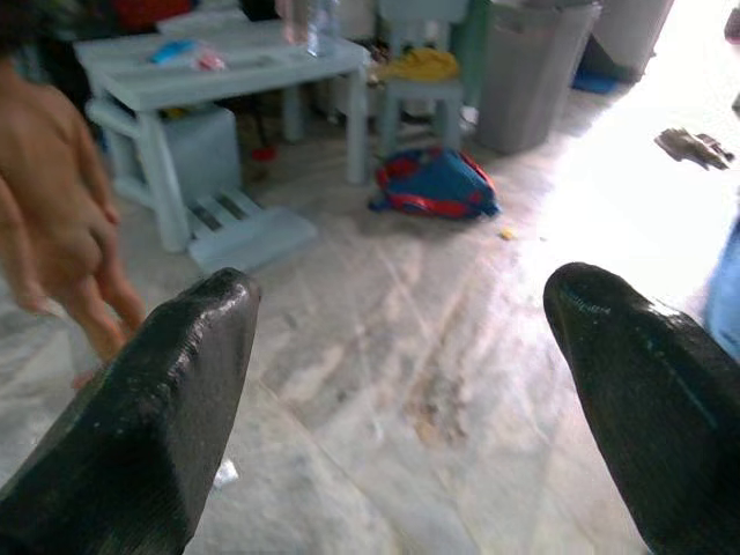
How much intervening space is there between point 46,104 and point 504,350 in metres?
0.98

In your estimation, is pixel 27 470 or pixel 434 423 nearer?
pixel 27 470

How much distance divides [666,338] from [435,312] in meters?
1.11

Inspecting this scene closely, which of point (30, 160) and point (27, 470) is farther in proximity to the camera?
point (30, 160)

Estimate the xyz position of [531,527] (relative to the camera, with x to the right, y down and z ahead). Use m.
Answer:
(0.282, 0.449, 0.812)

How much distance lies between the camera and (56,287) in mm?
805

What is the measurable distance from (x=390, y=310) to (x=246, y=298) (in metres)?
1.08

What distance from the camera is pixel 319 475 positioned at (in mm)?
853

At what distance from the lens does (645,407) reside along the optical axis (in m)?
0.07

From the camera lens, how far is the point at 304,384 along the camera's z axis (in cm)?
99.3

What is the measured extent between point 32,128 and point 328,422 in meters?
0.69

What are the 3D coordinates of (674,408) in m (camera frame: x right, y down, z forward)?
(0.042, 0.019, 0.063)

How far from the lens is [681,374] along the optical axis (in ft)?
0.21

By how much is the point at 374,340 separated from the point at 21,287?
26.52 inches

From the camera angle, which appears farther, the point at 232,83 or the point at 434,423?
the point at 232,83

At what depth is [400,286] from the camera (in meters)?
1.24

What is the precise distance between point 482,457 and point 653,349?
915 mm

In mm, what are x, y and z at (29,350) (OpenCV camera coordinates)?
(-742, 177, 1023)

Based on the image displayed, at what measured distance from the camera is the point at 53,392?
94.7 centimetres

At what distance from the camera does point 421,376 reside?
102.3cm

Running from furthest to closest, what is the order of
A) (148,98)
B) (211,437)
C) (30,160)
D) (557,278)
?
(148,98)
(30,160)
(557,278)
(211,437)

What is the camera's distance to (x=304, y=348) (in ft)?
3.49

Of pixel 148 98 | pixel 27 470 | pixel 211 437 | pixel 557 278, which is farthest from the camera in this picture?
pixel 148 98
